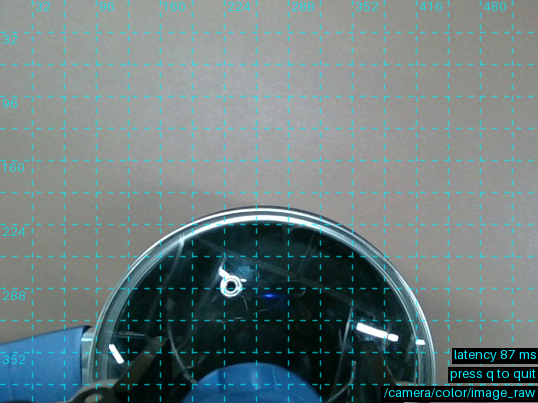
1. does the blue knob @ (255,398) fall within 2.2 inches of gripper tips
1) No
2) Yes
2)
